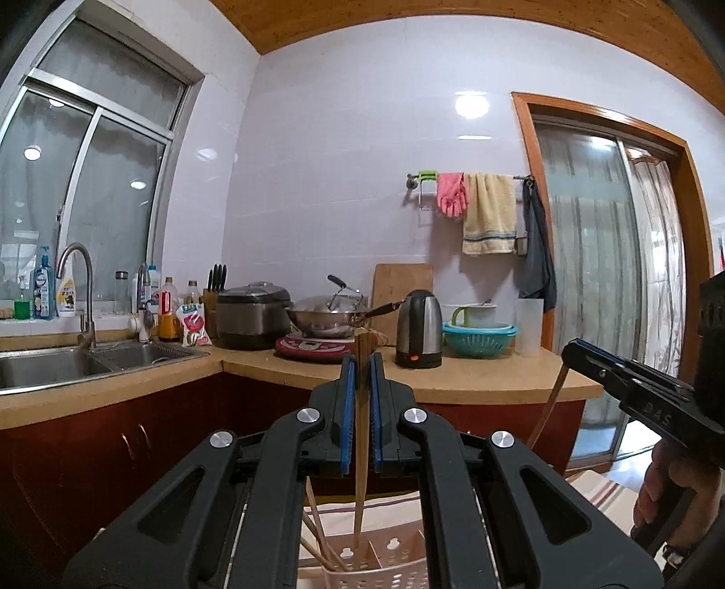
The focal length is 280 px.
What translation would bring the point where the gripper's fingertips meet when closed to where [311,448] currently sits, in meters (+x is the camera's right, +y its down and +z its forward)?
(-0.014, 0.007, -0.065)

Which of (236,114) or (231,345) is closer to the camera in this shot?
(231,345)

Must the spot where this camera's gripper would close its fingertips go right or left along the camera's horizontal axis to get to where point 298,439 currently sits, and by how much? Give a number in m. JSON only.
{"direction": "left", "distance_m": 0.017}

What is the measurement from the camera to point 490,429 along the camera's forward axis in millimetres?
587

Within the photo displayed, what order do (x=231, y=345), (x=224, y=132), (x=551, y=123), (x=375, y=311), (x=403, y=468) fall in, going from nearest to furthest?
(x=403, y=468) < (x=375, y=311) < (x=231, y=345) < (x=551, y=123) < (x=224, y=132)

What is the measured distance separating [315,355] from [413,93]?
140.6cm

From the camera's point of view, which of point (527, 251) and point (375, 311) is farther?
point (527, 251)

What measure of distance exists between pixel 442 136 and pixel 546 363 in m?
1.112

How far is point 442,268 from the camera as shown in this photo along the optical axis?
3.888 ft

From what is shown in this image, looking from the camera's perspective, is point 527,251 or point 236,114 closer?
point 527,251

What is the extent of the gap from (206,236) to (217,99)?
3.012ft

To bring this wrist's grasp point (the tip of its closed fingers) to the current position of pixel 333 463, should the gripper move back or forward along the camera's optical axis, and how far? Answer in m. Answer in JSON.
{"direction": "back", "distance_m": 0.068}

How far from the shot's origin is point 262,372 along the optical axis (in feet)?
2.504

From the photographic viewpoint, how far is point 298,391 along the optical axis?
73.6 cm

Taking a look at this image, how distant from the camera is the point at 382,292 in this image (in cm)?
122.0

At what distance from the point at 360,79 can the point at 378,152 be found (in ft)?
1.905

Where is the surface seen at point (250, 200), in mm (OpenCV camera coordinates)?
(-666, -541, 1489)

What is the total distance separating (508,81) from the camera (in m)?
1.076

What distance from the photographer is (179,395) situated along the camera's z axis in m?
0.626

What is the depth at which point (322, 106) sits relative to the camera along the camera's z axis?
4.507 ft

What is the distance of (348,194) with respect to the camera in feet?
4.304

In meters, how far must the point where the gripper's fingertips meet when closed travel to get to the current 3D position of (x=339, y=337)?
0.827

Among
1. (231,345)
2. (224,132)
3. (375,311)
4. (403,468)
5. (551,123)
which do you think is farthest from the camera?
(224,132)

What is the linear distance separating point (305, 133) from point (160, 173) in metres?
0.860

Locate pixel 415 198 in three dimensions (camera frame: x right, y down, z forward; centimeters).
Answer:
(23.8, -43.3, 122.1)

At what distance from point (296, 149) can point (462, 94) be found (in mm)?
983

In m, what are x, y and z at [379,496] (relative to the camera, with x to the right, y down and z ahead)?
(0.034, 0.437, 0.482)
